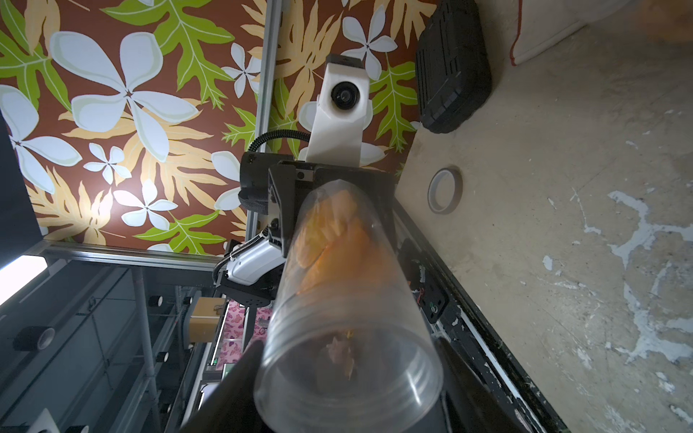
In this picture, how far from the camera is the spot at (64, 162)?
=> about 22.9in
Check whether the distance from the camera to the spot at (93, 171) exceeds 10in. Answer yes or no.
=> yes
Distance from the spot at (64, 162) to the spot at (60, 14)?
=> about 11.6in
